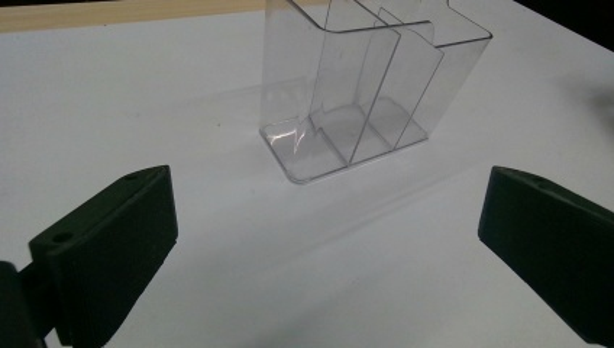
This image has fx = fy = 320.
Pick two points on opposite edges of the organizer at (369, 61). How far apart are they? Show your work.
Physical size: about 13.0 cm
Edges: (262, 91), (456, 91)
Size in the image = 456 - 262 = 194 px
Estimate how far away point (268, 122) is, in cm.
20.9
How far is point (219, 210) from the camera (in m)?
0.18
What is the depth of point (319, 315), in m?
0.15
